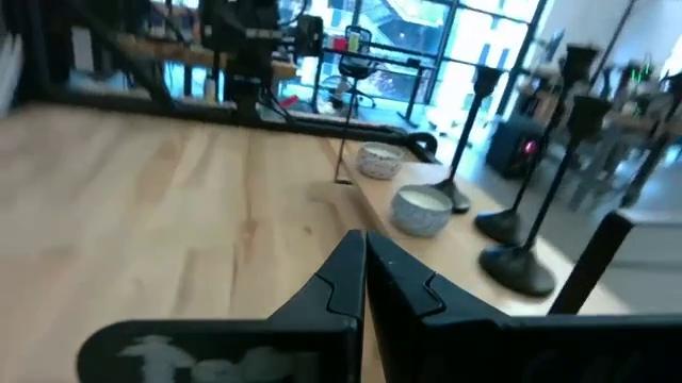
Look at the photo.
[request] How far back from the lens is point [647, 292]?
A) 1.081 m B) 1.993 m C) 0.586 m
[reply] B
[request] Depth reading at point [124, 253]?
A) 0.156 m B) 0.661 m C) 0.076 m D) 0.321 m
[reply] D
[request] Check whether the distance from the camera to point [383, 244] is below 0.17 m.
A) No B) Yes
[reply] B
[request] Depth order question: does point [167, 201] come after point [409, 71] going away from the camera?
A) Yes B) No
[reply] B
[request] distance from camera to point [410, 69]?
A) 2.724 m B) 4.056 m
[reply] B
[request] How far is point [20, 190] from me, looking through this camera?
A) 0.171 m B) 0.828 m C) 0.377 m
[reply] C
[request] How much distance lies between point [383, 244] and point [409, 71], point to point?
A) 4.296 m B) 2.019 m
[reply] A
